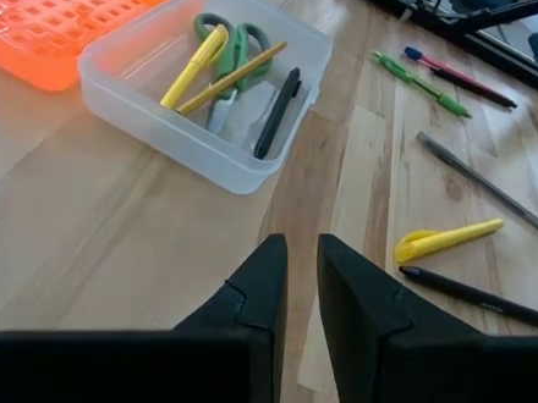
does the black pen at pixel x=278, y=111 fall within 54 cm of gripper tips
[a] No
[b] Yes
[b] Yes

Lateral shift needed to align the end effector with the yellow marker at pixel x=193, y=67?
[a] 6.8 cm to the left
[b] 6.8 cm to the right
[a] 6.8 cm to the left

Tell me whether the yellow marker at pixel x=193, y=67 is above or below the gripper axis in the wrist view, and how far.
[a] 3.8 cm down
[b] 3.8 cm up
[b] 3.8 cm up

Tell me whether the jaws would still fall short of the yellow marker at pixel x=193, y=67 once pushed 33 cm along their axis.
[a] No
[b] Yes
[a] No

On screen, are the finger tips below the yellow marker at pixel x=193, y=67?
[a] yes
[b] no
[a] yes

